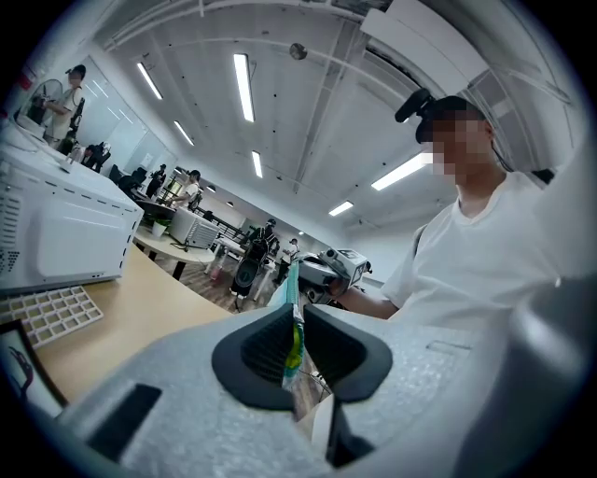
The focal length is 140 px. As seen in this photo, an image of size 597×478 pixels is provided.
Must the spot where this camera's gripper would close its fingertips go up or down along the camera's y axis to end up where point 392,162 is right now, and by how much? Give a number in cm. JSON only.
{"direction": "up", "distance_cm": 145.0}

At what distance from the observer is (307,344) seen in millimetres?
90

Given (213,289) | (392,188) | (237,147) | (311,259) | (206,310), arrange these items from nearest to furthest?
(311,259) → (206,310) → (213,289) → (392,188) → (237,147)

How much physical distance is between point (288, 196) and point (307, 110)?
345.8 cm

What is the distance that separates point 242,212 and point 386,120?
5.258m

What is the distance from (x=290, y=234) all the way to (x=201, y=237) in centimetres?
438.9

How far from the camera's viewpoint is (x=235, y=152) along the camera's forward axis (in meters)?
4.765

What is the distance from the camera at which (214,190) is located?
5.177m

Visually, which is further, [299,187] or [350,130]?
[299,187]

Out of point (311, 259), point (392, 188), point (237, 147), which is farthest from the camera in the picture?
point (237, 147)

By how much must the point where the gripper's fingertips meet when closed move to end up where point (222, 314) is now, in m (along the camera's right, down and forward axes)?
(-0.340, 0.293, 0.410)

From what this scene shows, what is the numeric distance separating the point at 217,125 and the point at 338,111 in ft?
13.126

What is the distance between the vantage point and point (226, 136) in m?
3.991

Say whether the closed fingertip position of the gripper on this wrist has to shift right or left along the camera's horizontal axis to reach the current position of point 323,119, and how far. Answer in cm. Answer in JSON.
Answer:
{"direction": "right", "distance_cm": 42.6}

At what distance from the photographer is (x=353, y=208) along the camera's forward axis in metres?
4.511

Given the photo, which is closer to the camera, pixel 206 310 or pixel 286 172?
pixel 206 310

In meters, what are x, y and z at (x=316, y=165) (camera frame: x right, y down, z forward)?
(0.478, -1.845, 3.522)

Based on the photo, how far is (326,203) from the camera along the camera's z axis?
16.843 ft

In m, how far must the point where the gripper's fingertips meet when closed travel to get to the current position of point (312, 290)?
0.213

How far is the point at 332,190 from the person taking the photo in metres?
4.234

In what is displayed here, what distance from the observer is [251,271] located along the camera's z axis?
7.188ft

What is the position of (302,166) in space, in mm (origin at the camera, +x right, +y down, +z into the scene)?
(110, -1926, 3747)

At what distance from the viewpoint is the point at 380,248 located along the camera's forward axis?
3641 mm

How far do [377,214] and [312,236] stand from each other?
248.4 cm

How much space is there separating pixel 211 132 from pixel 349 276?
626.8 cm

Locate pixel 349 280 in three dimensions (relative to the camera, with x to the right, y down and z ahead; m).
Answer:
(0.108, 0.099, 0.284)
